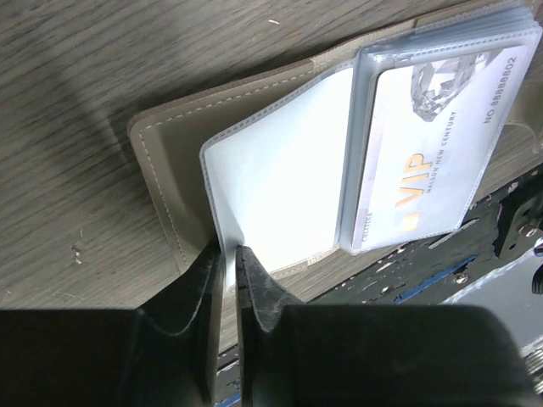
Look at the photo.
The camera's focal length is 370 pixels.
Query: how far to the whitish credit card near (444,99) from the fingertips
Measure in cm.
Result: Around 9.7 cm to the whitish credit card near (444,99).
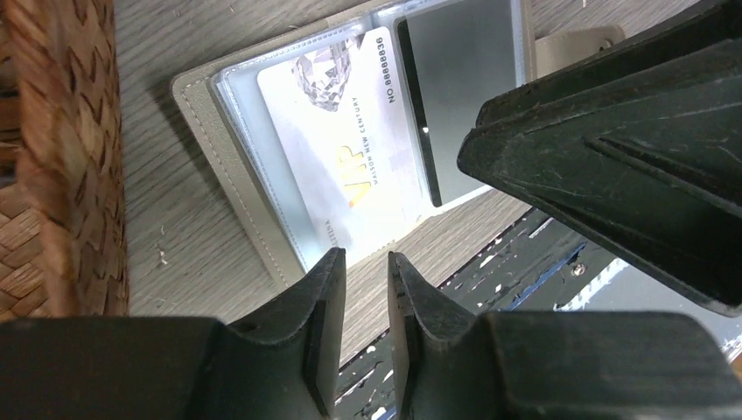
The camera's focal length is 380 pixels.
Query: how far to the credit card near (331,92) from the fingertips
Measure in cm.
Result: Around 6.4 cm to the credit card near (331,92).
